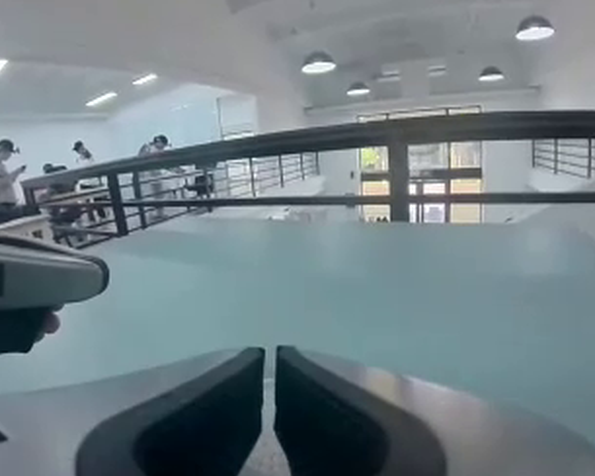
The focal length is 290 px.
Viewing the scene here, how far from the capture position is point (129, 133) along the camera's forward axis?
545.5 cm

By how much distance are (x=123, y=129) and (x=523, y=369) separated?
22.703 feet

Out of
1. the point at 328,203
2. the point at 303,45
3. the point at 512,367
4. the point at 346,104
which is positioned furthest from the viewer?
the point at 346,104

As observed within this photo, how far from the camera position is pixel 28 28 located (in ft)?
6.324

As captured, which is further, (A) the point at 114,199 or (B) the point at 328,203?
(A) the point at 114,199

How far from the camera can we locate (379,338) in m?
0.356

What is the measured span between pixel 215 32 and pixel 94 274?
5.253 metres

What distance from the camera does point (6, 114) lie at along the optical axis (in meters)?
3.594

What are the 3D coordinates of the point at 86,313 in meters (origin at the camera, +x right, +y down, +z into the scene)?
(-0.355, 0.137, 0.431)

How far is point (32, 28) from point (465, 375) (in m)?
4.165

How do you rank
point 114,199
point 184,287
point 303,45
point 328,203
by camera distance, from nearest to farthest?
point 184,287 < point 328,203 < point 114,199 < point 303,45

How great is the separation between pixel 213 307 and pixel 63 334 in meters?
0.242

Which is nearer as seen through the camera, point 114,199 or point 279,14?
point 114,199

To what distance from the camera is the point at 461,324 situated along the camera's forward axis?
35.7 centimetres

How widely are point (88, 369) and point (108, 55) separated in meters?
4.138

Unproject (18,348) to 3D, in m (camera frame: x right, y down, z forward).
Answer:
(-0.172, 0.075, 0.136)

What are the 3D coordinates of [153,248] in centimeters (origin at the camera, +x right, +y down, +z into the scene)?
(-39.8, 3.5, 76.3)

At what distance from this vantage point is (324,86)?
6.000m

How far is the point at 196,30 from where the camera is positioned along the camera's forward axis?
3.709m

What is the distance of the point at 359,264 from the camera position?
0.576 metres

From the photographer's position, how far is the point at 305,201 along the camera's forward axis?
1038 mm

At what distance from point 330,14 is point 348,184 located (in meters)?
3.683

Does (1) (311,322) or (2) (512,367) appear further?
(1) (311,322)
